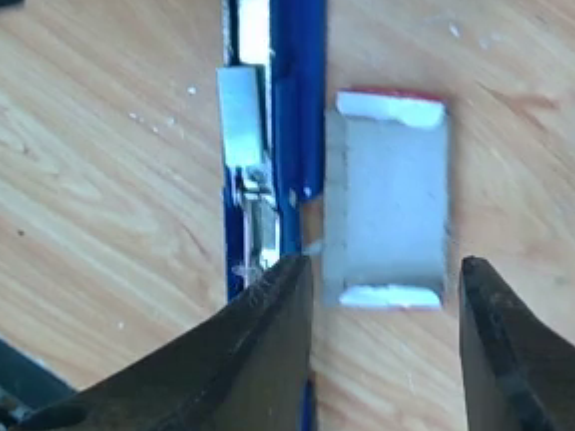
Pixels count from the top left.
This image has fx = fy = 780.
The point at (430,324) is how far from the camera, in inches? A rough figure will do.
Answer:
Approx. 12 inches.
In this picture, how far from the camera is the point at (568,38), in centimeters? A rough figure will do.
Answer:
Approx. 25 centimeters.
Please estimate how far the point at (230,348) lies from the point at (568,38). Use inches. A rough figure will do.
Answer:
Approx. 8 inches.
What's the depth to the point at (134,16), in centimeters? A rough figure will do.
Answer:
Approx. 30 centimeters.
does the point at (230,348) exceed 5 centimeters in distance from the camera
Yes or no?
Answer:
Yes.
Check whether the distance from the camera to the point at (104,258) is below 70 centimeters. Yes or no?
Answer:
Yes.
